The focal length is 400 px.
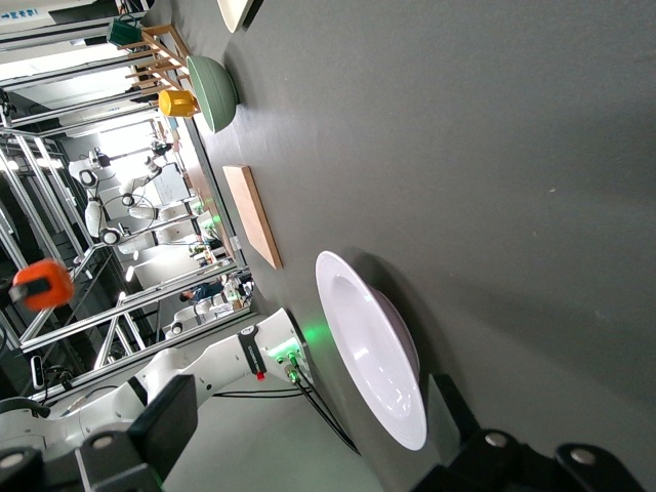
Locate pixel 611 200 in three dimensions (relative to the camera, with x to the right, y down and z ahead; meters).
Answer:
(0.110, -0.018, 0.154)

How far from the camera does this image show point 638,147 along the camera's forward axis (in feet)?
0.453

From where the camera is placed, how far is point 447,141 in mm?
231

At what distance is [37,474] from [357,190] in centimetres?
31.2

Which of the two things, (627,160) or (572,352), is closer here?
(627,160)

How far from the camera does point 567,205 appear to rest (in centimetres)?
17.3

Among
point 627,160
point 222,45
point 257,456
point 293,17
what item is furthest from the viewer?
point 257,456

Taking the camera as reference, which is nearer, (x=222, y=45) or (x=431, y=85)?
(x=431, y=85)

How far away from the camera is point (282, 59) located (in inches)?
16.80

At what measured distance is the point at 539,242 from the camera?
195 mm

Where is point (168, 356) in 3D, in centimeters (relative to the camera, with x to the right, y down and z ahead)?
(-42.5, 28.4, 103.0)

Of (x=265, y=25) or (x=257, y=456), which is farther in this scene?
(x=257, y=456)

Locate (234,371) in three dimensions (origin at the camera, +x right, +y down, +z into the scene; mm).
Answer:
(-245, 313, 995)

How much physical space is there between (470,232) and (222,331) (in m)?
1.514

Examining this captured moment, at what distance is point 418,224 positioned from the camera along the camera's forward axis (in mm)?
294

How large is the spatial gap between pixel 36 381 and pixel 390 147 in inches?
66.47

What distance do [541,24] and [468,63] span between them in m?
0.043

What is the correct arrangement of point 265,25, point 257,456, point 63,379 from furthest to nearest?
point 63,379 → point 257,456 → point 265,25

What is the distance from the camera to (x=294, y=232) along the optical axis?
665mm

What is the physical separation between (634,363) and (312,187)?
0.382 m

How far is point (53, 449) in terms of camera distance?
847 mm

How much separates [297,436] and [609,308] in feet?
3.102

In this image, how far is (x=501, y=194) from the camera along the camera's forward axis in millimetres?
206
